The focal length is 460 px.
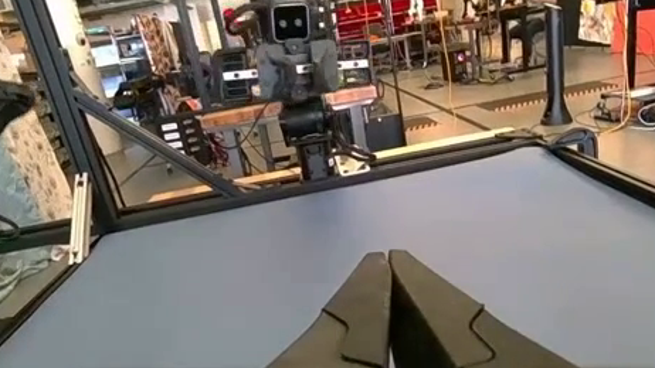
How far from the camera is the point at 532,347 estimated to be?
0.06 metres

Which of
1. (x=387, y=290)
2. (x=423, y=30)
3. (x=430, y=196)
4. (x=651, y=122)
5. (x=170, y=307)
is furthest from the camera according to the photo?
(x=423, y=30)

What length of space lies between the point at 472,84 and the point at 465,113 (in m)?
1.15

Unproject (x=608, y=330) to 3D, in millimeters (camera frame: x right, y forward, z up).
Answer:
(212, 338, -110)

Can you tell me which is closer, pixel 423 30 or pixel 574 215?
pixel 574 215

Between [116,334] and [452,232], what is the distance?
1.239 ft

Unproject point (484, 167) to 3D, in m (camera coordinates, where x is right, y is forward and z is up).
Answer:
(0.248, 0.728, 0.026)

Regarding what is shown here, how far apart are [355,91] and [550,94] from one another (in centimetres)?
376.5

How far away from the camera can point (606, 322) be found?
346 mm

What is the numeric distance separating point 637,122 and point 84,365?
4.21 meters

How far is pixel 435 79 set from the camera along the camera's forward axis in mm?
5556

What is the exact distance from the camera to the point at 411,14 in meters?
5.17

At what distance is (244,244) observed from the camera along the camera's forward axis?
0.62 metres

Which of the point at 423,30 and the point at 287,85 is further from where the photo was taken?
the point at 423,30

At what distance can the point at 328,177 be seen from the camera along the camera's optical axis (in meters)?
0.76

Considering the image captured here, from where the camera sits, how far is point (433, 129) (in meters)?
4.36

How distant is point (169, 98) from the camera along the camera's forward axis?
227.1 cm

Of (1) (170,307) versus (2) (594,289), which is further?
(1) (170,307)

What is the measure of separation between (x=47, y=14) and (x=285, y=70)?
15.90 inches

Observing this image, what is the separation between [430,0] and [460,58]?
749mm

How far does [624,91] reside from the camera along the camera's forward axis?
381.4 centimetres

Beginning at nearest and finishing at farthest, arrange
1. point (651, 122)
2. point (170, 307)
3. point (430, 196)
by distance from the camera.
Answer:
point (170, 307) → point (430, 196) → point (651, 122)

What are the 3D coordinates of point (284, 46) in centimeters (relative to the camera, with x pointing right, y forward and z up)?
(-5.1, 55.3, 16.3)
